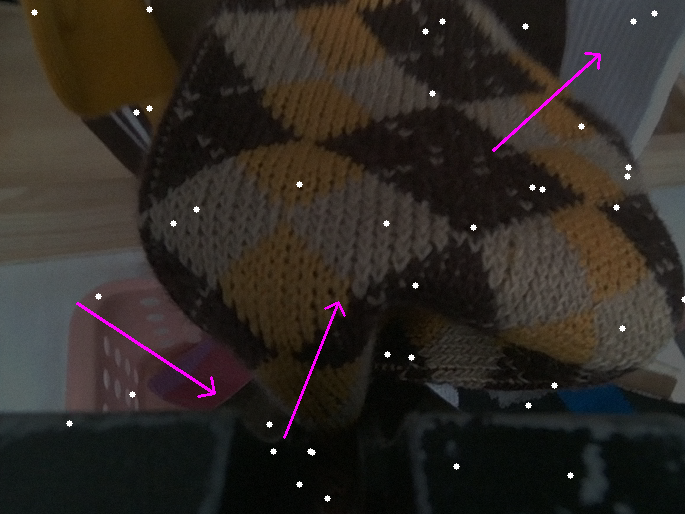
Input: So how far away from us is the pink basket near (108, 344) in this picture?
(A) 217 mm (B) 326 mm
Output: (A) 217 mm
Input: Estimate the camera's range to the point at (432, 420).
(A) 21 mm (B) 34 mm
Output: (B) 34 mm
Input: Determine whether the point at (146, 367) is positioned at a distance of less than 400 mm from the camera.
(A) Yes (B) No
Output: (A) Yes
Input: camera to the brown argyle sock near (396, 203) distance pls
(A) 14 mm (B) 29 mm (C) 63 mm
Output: (C) 63 mm
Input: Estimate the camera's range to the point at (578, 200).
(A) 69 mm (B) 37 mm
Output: (A) 69 mm
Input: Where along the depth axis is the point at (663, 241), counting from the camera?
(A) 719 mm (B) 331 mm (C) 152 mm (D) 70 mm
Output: (D) 70 mm
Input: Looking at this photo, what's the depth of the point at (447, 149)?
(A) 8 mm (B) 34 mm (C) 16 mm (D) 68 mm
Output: (D) 68 mm
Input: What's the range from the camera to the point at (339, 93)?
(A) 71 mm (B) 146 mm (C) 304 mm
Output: (A) 71 mm
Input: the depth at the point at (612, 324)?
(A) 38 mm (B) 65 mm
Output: (B) 65 mm
